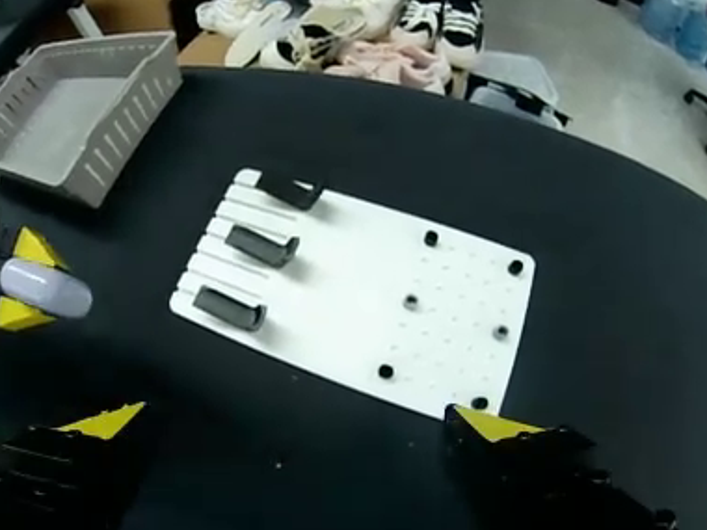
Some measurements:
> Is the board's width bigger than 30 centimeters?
No.
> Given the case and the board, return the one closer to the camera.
case
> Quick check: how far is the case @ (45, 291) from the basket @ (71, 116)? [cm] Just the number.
47.7
